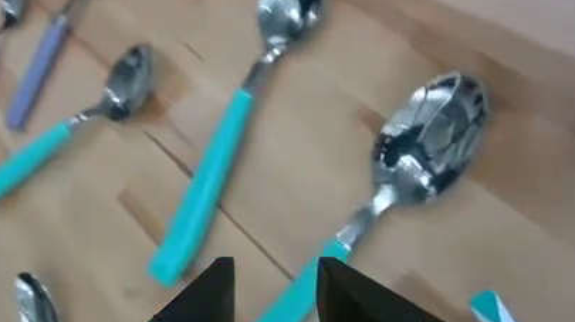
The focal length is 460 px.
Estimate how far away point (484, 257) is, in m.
0.18
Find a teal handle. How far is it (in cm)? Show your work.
Position in the image: (192, 220)
Opposite edges: (160, 283), (252, 97)
Apparent span = √((252 − 160)² + (283 − 97)²) = 208 px
True span ≈ 10.9 cm
Depth = focal length × true span ÷ apparent span = 460 × 10.9 ÷ 208 = 24.1 cm
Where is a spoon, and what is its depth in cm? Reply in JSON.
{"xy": [128, 85], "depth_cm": 27.5}
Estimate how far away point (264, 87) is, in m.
0.24
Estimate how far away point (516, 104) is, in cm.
18.3
